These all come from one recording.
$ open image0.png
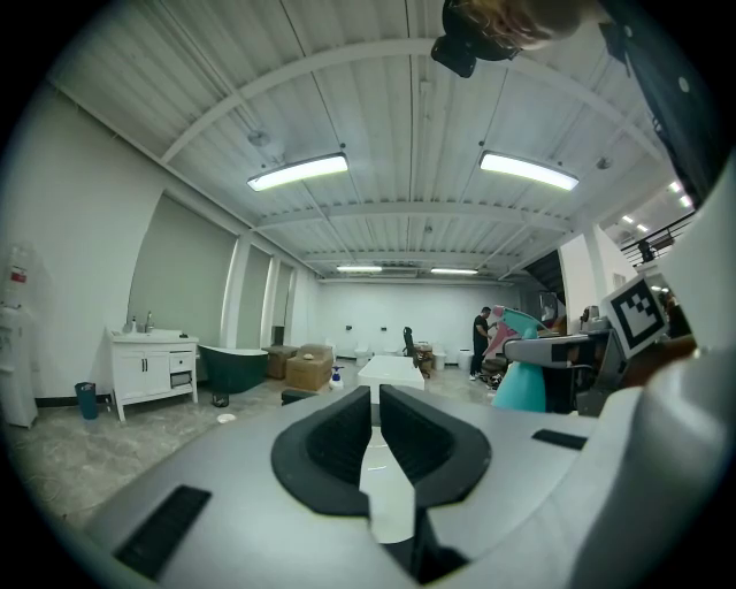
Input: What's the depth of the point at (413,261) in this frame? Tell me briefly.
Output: The point at (413,261) is at a depth of 429 centimetres.
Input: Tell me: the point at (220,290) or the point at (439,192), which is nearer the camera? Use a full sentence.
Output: Comparing the point at (220,290) and the point at (439,192), the smaller distance from the camera belongs to the point at (439,192).
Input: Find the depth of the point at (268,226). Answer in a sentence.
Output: The distance between the camera and the point at (268,226) comes out to 264 centimetres.
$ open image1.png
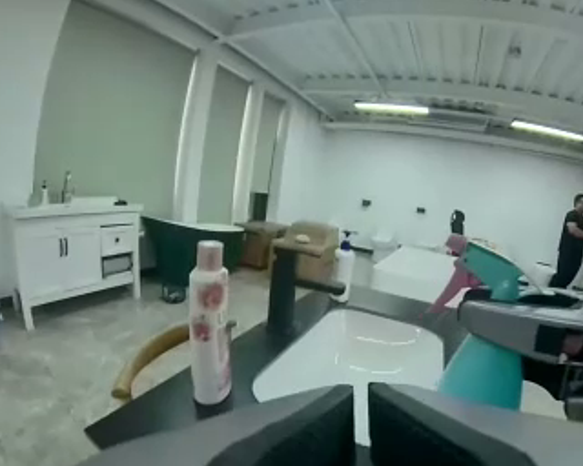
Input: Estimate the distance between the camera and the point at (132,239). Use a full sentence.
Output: Along the camera's viewing axis, the point at (132,239) is 220 centimetres out.
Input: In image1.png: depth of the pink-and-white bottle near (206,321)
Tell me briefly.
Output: The depth of the pink-and-white bottle near (206,321) is 33 centimetres.
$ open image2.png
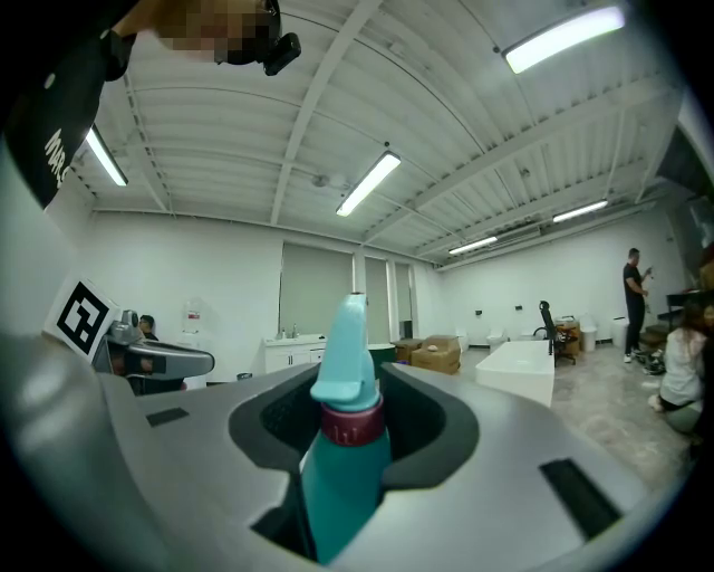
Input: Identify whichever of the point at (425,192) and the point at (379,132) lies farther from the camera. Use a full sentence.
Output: Of the point at (425,192) and the point at (379,132), the one with the larger depth is the point at (425,192).
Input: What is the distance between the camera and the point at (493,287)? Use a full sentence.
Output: Along the camera's viewing axis, the point at (493,287) is 352 centimetres out.
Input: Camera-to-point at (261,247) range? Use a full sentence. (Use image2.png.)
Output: The point at (261,247) lies at roughly 263 centimetres from the camera.
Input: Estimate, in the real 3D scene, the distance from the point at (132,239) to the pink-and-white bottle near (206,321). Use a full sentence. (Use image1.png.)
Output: The distance of the point at (132,239) from the pink-and-white bottle near (206,321) is about 222 centimetres.
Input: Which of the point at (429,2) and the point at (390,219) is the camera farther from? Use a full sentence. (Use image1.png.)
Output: Of the point at (429,2) and the point at (390,219), the more distant from the viewpoint is the point at (390,219).
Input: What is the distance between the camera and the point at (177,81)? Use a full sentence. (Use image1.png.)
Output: The distance between the lens and the point at (177,81) is 285 centimetres.
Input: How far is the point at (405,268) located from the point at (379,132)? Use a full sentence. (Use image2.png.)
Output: The straight-line distance between the point at (405,268) and the point at (379,132) is 357 centimetres.
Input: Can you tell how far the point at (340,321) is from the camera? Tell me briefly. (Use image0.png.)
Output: The scene depth at the point at (340,321) is 476 centimetres.
